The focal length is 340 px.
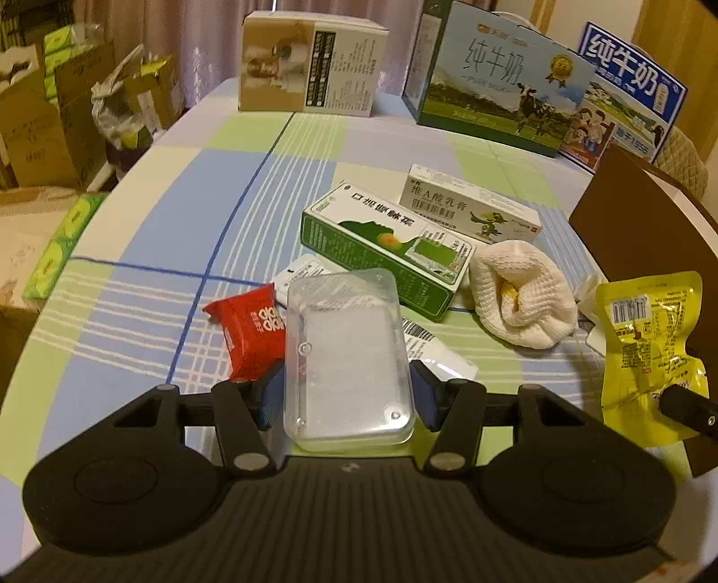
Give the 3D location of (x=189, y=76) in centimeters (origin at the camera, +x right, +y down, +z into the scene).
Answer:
(-68.9, -89.3, 110.0)

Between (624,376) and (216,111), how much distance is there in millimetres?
503

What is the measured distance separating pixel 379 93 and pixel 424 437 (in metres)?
0.54

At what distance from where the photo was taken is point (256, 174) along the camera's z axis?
0.29 m

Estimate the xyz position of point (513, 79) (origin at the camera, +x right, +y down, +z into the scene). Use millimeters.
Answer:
(236, -298, 376)

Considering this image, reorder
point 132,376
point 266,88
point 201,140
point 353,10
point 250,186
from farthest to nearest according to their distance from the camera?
point 353,10 > point 266,88 > point 201,140 > point 250,186 > point 132,376

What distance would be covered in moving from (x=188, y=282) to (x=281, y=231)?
81mm

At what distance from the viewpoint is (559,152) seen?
512 millimetres

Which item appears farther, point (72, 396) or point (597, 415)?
point (597, 415)

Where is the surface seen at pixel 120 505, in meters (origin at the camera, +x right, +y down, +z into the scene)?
(-0.041, 0.039, 0.039)

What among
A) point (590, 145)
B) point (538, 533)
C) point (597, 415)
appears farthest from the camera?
point (590, 145)

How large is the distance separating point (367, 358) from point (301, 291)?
0.05 meters

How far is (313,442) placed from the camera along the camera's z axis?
12.1 centimetres

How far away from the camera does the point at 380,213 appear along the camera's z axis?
0.760 ft

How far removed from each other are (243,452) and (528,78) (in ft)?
1.77

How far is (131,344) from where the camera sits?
0.17 m

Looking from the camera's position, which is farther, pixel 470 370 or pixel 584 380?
pixel 584 380

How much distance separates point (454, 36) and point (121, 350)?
1.583 ft

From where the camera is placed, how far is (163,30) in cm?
90.7

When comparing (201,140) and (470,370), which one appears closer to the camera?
(470,370)

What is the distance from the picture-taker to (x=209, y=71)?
1108 millimetres

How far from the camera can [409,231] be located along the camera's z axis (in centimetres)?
22.4

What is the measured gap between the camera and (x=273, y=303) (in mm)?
190
